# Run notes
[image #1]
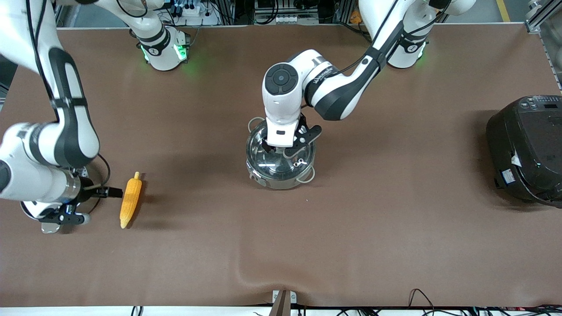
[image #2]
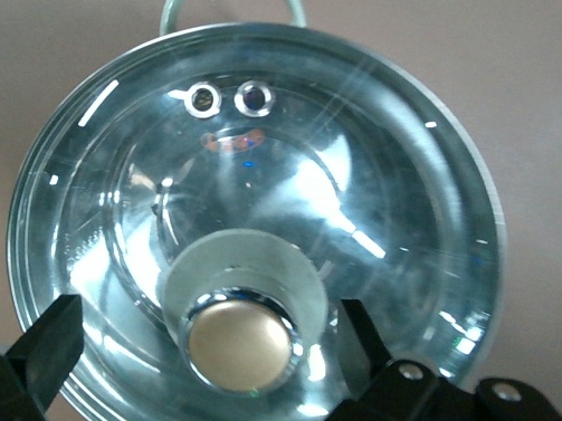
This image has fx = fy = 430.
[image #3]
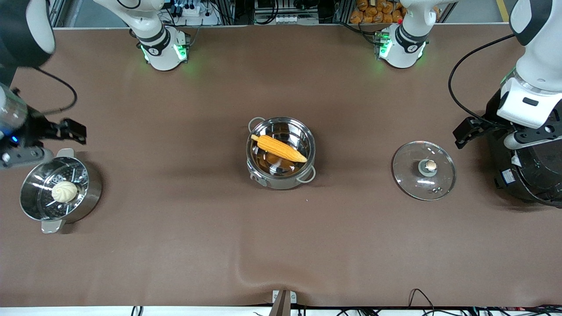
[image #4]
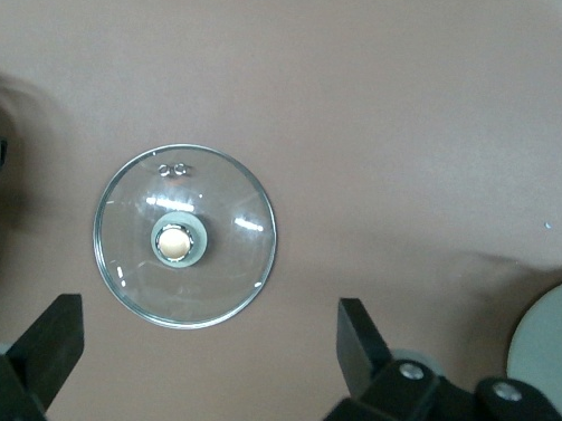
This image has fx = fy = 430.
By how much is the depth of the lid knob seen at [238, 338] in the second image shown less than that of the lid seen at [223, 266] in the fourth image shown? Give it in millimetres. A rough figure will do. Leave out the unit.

417

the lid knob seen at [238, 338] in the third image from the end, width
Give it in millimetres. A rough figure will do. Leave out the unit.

36

